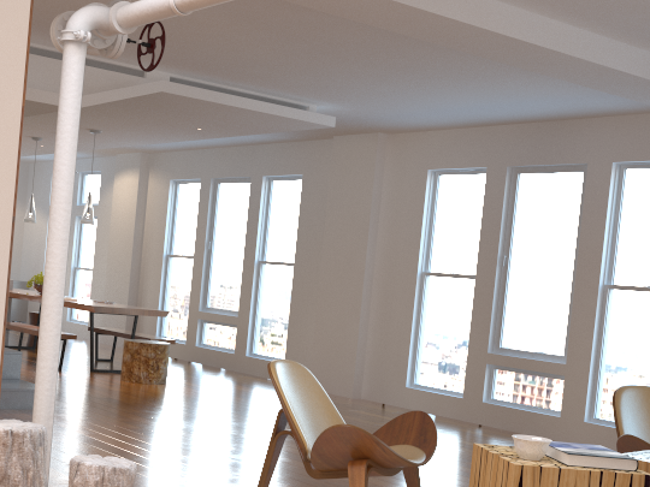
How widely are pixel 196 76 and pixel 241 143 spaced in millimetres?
4067

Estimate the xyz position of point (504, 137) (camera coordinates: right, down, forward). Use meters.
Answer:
(1.60, -0.94, 9.87)

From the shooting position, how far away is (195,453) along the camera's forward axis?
652 cm

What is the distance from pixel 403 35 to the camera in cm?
681

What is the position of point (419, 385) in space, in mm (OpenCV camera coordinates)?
(913, 1381, 10424)

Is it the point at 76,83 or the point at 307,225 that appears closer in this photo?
the point at 76,83

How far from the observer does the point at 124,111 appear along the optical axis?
966 cm

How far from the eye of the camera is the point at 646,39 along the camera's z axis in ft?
22.4

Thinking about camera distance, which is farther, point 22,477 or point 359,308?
point 359,308

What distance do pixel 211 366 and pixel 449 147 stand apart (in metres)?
4.42

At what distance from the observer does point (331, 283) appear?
37.0ft

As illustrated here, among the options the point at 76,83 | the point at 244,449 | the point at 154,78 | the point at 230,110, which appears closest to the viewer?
the point at 76,83

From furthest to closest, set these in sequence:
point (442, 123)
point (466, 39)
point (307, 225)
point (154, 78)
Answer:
point (307, 225) > point (442, 123) > point (154, 78) > point (466, 39)

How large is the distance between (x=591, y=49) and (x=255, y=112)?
321 cm

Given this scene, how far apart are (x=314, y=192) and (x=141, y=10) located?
23.6 ft

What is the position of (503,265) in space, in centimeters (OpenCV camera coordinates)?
(159, 20, 977)

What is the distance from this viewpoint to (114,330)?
39.7 ft

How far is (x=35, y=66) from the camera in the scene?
7888 mm

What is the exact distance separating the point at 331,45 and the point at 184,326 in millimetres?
7172

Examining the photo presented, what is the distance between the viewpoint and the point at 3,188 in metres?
1.36

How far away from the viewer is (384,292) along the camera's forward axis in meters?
10.8

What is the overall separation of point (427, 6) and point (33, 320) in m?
8.57
